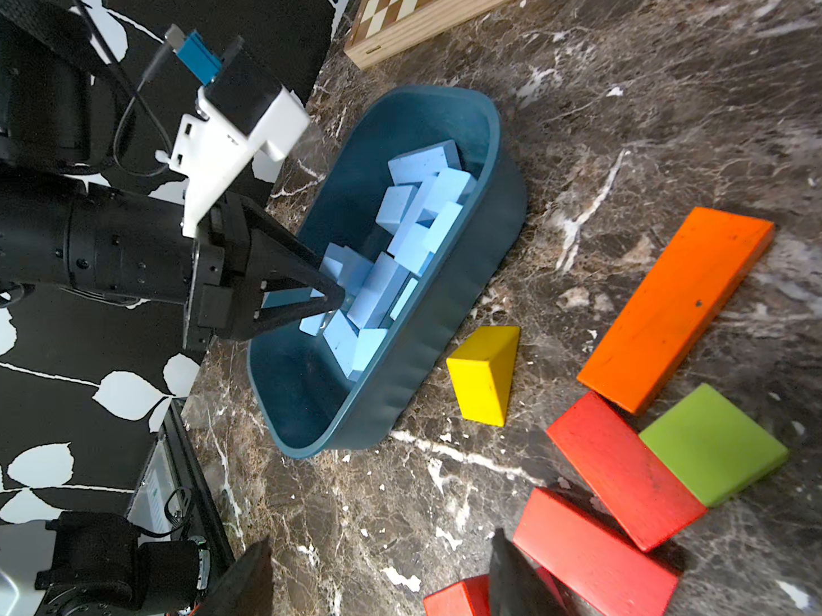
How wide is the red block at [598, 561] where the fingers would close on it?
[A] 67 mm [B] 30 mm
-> B
